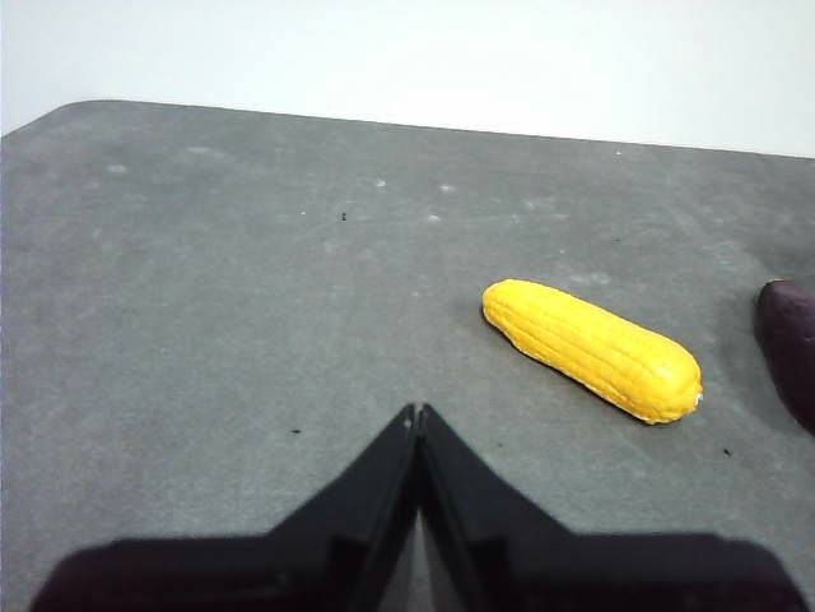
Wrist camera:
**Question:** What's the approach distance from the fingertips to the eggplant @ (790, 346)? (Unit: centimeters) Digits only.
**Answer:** 20.0

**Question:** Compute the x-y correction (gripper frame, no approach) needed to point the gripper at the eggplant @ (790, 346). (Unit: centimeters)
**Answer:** right 22.1 and down 7.1

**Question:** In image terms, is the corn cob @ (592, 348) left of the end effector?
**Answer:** No.

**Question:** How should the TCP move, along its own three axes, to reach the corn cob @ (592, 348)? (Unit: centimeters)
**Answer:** right 9.4, down 5.8 and forward 16.7

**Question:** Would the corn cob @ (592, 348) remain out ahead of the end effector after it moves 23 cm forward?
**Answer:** No.

